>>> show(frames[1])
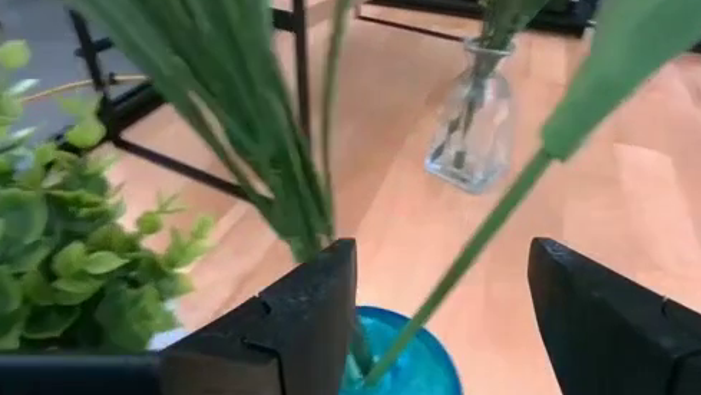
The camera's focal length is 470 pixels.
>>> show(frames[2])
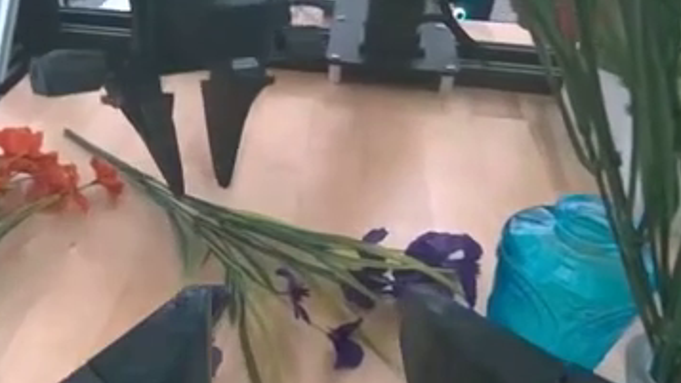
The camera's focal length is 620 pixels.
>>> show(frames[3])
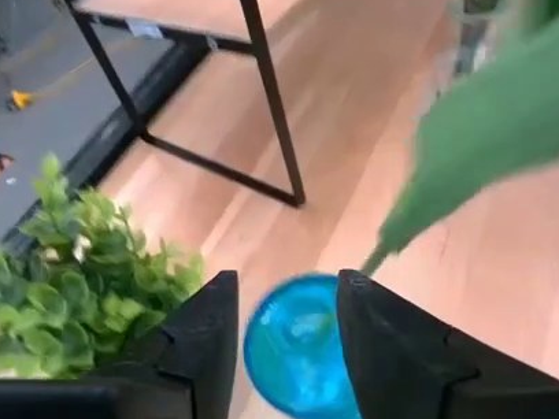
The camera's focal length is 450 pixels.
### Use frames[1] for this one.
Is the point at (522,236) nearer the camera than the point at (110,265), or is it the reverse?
the point at (110,265)

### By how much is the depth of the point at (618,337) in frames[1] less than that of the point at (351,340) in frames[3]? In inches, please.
1.1 inches

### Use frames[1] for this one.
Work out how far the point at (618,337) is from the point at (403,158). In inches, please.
13.4 inches

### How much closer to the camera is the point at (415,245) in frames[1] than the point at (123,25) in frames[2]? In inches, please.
12.4 inches

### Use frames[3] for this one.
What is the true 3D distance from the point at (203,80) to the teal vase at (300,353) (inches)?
15.4 inches

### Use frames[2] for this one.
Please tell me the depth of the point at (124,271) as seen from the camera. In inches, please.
14.2 inches

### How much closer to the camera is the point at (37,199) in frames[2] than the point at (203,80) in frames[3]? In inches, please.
4.6 inches

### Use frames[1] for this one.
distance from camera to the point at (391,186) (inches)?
14.7 inches

